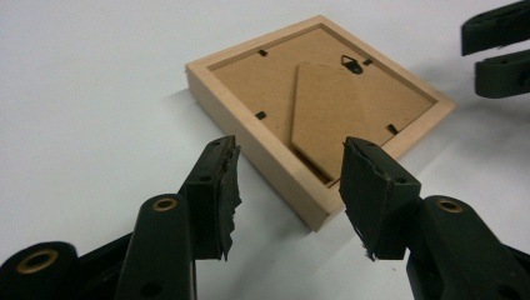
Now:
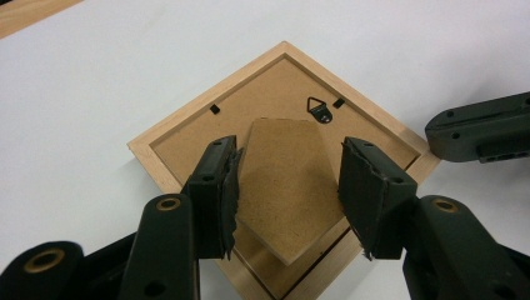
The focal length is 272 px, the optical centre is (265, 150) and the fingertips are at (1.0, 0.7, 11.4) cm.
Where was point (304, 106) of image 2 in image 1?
[339, 61]
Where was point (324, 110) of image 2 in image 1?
[356, 65]
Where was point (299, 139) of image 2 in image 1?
[337, 86]
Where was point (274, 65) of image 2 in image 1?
[311, 31]
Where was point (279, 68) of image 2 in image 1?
[316, 33]
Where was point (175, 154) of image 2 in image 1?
[229, 78]
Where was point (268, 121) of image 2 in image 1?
[310, 67]
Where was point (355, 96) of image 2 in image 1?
[382, 58]
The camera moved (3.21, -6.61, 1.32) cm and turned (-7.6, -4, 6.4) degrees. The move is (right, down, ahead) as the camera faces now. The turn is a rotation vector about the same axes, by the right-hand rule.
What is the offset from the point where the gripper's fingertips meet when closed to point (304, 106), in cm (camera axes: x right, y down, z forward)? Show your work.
In image 1: (339, 61)
Lens distortion: small
Without the rotation = (339, 61) rotated by (7.6, 4, -6.4) degrees = (351, 7)
Disparity in y = 7 − 106 = -99 px
Pixels from centre = 7 − 150 = -143 px
Depth = (focal length × move down − pixels from centre × move ahead) ÷ disparity = (272 × (-6.61) − (-143) × 1.32) ÷ (-99) = (-1797.92 − (-188.76)) ÷ (-99) = -1609.16 ÷ (-99) = 16.3 cm
Right of the camera = (x − centre x) × depth ÷ focal length = (304 − 265) × 16.3 ÷ 272 = 2.3 cm
Down from the camera = (y − centre y) × depth ÷ focal length = (106 − 150) × 16.3 ÷ 272 = -2.6 cm
From the fingertips = (right, down, depth) − fingertips = (2.3, -2.6, 16.3) − (1.0, 0.7, 11.4) = (1.3, -3.3, 4.9) cm
Is that point where the fingertips would close? no
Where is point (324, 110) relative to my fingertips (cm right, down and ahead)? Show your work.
In image 1: (356, 65)
Lens distortion: small
Without the rotation = (356, 65) rotated by (7.6, 4, -6.4) degrees = (370, 9)
Disparity in y = 9 − 110 = -101 px
Pixels from centre = 9 − 150 = -141 px
Depth = (focal length × move down − pixels from centre × move ahead) ÷ disparity = (272 × (-6.61) − (-141) × 1.32) ÷ (-101) = (-1797.92 − (-186.12)) ÷ (-101) = -1611.8 ÷ (-101) = 16.0 cm
Right of the camera = (x − centre x) × depth ÷ focal length = (324 − 265) × 16.0 ÷ 272 = 3.5 cm
Down from the camera = (y − centre y) × depth ÷ focal length = (110 − 150) × 16.0 ÷ 272 = -2.4 cm
From the fingertips = (right, down, depth) − fingertips = (3.5, -2.4, 16.0) − (1.0, 0.7, 11.4) = (2.5, -3.1, 4.6) cm
Is that point where the fingertips would close? no
